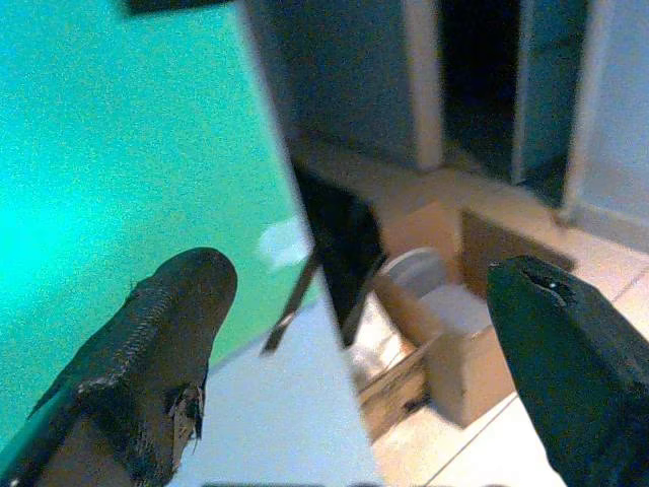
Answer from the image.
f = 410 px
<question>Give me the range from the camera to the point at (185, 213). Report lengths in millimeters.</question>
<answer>about 314 millimeters</answer>
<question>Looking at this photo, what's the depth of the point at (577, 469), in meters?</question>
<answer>about 0.071 meters</answer>
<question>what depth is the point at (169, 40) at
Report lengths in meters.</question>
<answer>about 0.264 meters</answer>
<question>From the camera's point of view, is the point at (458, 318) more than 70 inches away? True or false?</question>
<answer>false</answer>
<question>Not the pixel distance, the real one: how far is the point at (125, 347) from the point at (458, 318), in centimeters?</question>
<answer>about 88.9 centimeters</answer>
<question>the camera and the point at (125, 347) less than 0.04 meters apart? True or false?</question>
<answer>false</answer>
